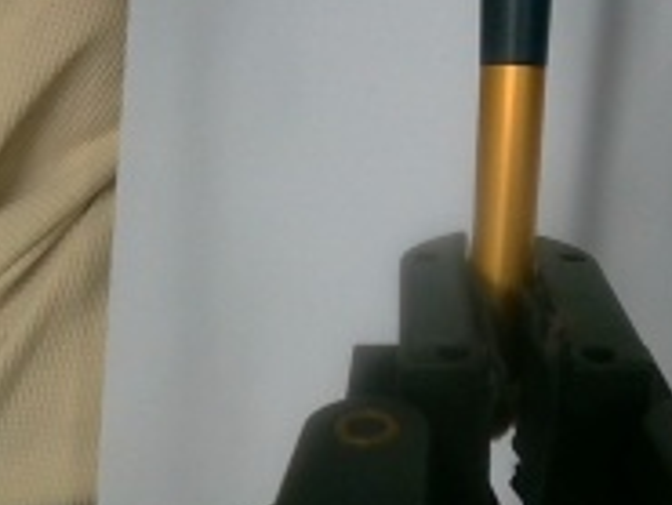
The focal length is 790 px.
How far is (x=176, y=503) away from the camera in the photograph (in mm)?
219

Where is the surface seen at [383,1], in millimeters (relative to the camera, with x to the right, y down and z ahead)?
(13, -67, 211)

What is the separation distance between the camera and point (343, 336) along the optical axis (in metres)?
0.214

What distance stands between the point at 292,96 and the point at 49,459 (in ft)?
0.520

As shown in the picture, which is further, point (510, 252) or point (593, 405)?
point (510, 252)

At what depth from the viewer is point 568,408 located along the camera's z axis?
0.073 metres

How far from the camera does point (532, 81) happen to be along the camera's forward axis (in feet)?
0.298

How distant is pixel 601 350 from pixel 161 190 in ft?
0.524

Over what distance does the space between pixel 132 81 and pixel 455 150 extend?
0.088m

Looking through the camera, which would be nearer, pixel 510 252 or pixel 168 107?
pixel 510 252

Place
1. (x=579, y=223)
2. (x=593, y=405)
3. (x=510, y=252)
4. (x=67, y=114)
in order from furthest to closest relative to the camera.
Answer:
(x=67, y=114)
(x=579, y=223)
(x=510, y=252)
(x=593, y=405)

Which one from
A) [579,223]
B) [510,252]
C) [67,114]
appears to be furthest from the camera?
[67,114]

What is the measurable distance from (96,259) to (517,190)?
0.211m

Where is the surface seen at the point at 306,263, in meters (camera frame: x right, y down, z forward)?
(-0.007, 0.003, 0.214)

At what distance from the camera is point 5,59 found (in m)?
0.262

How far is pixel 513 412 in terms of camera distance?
8.7cm

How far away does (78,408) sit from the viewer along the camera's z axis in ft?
0.916

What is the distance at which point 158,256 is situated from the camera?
21.7 centimetres

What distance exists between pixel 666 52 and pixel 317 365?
0.126 m

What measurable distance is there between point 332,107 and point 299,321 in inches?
2.29

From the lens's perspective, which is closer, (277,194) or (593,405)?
(593,405)

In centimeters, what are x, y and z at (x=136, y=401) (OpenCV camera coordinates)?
(-5.3, 4.0, 21.9)

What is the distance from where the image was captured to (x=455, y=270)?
97mm
